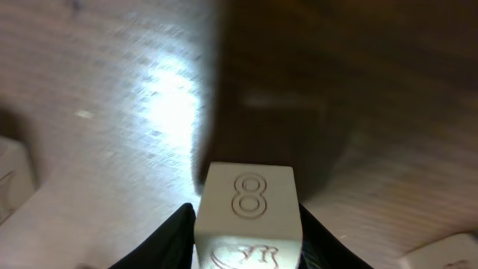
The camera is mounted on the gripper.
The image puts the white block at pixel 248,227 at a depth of 7.0 cm.
